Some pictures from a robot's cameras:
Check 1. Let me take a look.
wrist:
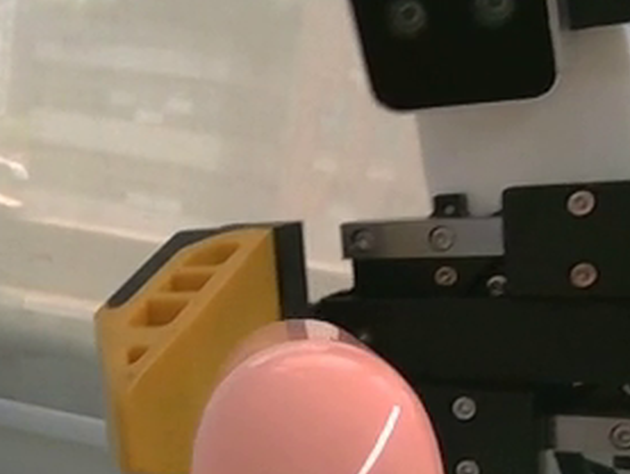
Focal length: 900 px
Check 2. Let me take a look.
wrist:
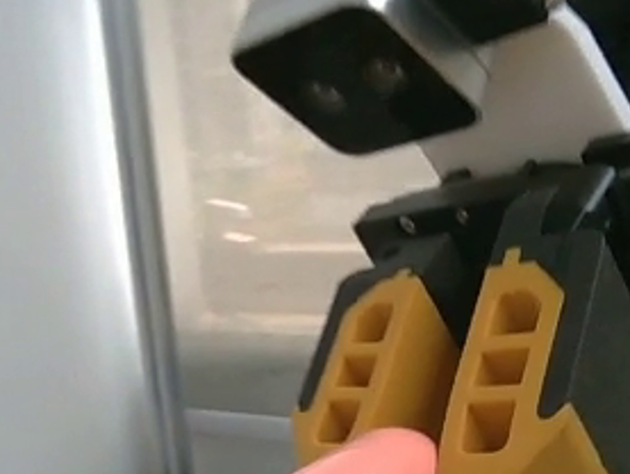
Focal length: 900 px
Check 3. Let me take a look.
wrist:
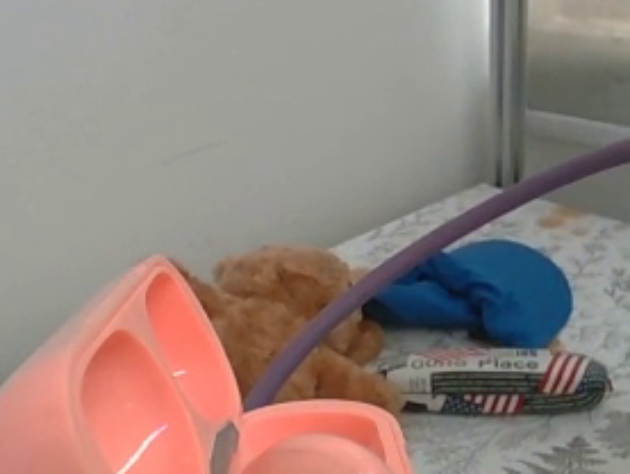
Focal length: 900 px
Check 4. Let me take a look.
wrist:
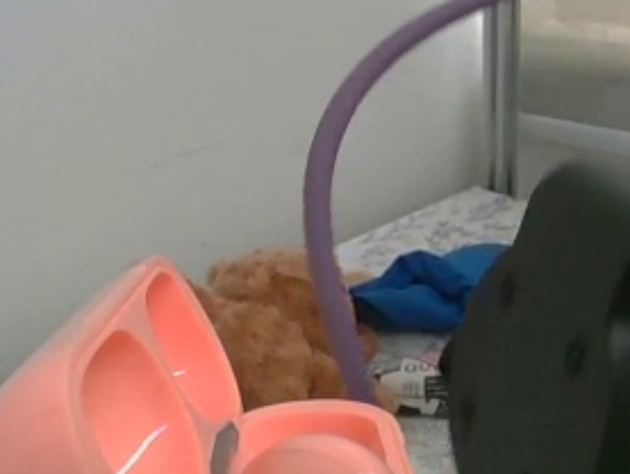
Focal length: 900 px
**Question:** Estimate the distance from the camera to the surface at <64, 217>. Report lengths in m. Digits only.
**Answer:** 0.764

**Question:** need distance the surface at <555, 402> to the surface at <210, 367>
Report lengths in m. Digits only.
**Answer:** 0.076

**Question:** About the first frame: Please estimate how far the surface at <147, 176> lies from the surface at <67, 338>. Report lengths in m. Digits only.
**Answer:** 0.179

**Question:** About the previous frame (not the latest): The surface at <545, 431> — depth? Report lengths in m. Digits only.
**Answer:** 0.602

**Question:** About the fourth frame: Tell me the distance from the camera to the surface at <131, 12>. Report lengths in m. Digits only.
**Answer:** 0.759

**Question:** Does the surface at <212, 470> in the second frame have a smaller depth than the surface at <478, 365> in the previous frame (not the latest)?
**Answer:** No.

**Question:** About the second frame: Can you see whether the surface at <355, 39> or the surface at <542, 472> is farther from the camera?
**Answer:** surface at <355, 39>

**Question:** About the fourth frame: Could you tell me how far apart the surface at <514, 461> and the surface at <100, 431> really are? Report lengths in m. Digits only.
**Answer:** 0.112

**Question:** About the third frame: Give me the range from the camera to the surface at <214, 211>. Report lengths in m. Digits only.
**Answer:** 0.865

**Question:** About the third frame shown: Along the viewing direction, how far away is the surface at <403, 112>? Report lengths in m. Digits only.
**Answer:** 0.995

